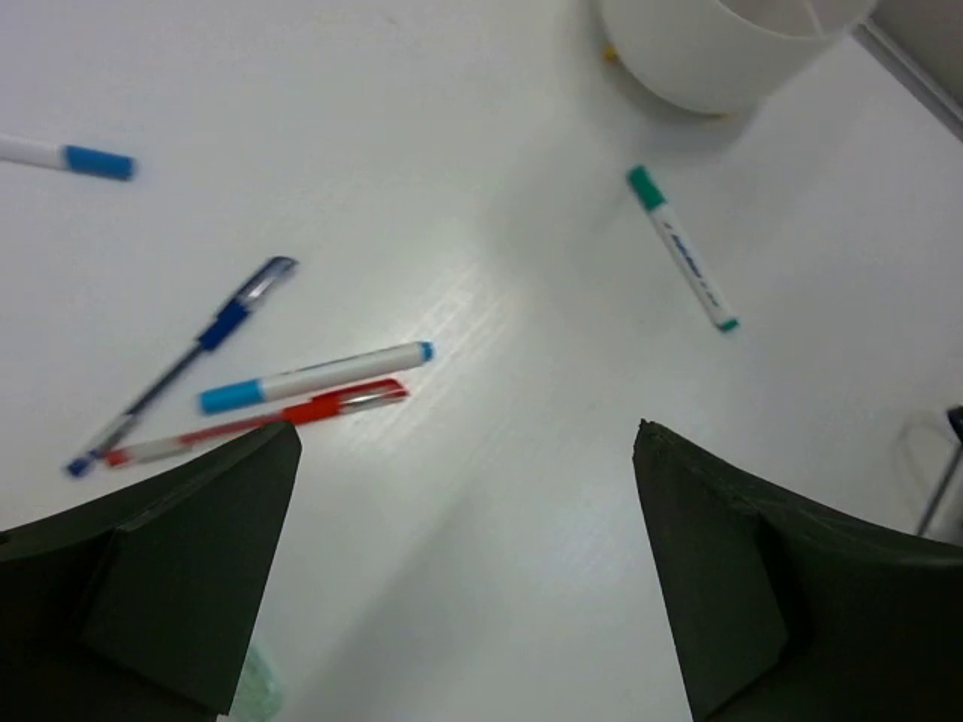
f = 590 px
Seen from the camera, would moving rightward make the gripper's sideways miss of the blue pen at 243,304 worse?
yes
If this image were split down the middle into two tiles, which tile would lack the blue pen at 243,304, right or left?
right
